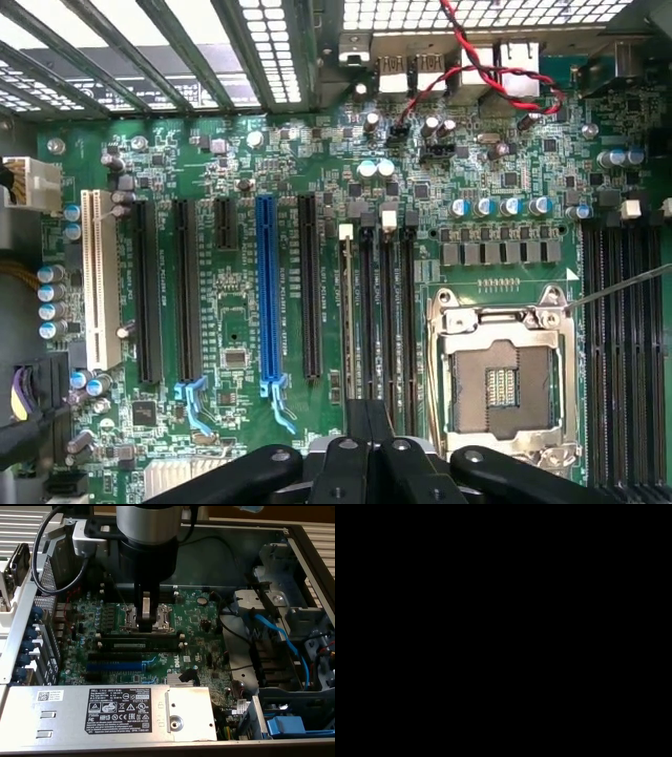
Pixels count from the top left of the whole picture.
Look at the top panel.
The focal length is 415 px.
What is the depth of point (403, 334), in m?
0.209
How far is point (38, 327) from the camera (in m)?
0.207
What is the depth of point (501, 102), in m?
0.190
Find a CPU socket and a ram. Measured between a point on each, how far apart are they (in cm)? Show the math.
CPU socket: at (504, 379), depth ≈ 21.1 cm
Ram: at (346, 316), depth ≈ 20.9 cm
Offset across the image ≈ 8.7 cm
Depth offset = 21.1 - 20.9 = 0.2 cm
Distance = √(offset across the image² + depth offset²) = √(8.7² + 0.2²) = 8.7 cm
